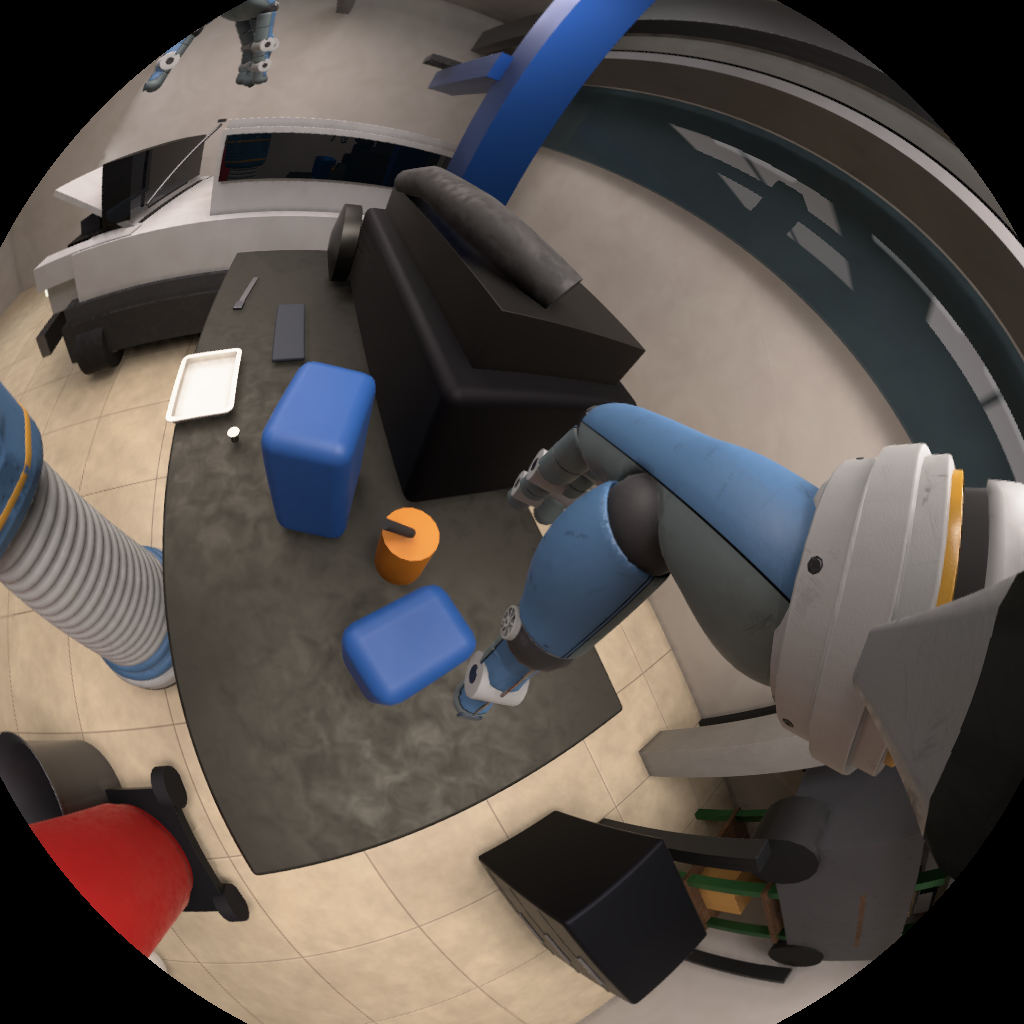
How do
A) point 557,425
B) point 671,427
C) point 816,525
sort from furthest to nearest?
1. point 557,425
2. point 671,427
3. point 816,525

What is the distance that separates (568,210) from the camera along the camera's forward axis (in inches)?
81.08

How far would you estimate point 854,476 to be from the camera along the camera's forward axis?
53 millimetres

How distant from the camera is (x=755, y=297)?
126.2 cm

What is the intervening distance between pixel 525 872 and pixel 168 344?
3.667m

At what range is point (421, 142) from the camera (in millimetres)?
1182

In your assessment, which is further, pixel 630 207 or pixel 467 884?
pixel 630 207

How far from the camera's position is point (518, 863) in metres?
0.861

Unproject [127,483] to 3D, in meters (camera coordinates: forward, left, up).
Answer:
(1.001, 2.010, 0.149)

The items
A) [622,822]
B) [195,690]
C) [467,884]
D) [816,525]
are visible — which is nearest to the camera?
[816,525]

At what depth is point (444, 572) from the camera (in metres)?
0.763

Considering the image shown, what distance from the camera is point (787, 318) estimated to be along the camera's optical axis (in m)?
1.160

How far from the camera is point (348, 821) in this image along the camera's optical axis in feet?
1.315

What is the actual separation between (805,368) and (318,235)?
9.167 ft

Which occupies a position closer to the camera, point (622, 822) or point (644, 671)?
point (622, 822)

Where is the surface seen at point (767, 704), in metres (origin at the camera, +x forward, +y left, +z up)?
(1.489, -1.564, -1.179)

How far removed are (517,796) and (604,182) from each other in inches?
153.26

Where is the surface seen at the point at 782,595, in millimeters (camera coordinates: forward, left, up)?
(61, -61, -19)

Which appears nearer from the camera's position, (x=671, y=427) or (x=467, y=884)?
(x=671, y=427)

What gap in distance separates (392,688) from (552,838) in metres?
1.319

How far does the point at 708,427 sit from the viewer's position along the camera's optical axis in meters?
1.695

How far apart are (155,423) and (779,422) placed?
11.238 feet

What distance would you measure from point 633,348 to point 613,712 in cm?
88.9
